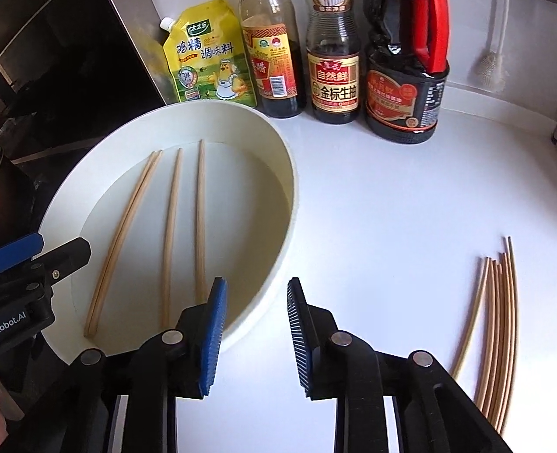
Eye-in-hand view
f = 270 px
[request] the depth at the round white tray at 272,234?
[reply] Depth: 23.4 centimeters.
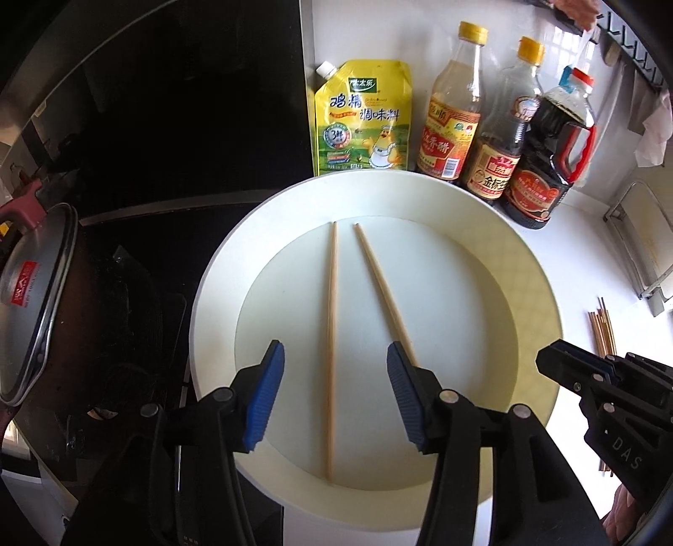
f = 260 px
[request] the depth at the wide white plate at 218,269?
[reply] Depth: 18.4 centimeters.
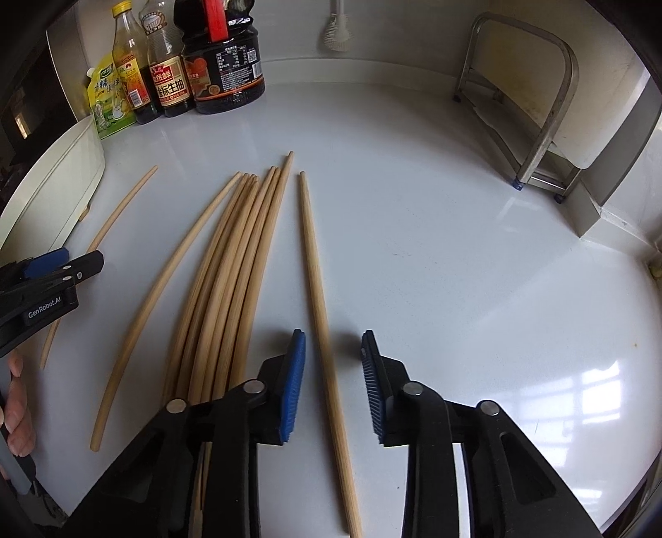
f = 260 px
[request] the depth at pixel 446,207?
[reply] Depth: 17.2 centimeters.
